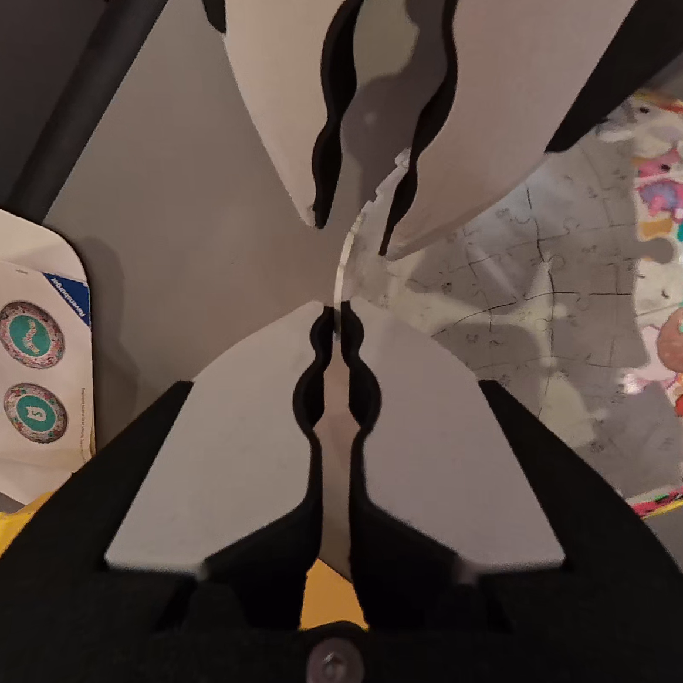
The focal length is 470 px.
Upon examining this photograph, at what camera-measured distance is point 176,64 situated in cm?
22.7

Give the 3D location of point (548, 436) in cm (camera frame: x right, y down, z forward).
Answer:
(3.6, 1.7, 8.2)

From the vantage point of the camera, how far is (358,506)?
2.81 inches

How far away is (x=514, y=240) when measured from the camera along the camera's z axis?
0.117m

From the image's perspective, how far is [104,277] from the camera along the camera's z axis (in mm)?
281

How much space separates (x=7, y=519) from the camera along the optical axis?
217 millimetres

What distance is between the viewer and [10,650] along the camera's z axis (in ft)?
0.177

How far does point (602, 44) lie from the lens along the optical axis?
7.5 centimetres

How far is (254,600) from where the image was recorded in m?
0.070

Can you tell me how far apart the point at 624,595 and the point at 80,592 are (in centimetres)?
6.8

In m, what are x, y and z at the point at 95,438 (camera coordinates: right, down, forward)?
(-0.171, 0.068, 0.329)

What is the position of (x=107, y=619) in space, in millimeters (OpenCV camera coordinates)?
(-28, 33, 57)

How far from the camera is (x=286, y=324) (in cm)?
11.3
